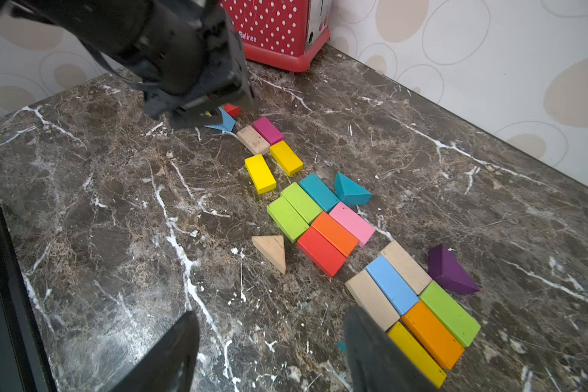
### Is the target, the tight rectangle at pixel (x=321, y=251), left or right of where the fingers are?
Should be right.

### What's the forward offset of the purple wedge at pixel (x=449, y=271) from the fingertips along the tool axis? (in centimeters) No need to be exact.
Around 13 centimeters forward.

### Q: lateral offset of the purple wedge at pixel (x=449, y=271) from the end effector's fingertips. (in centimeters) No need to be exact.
Just about 21 centimeters to the right.

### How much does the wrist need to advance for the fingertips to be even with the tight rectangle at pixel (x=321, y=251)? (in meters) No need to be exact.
Close to 0.16 meters.

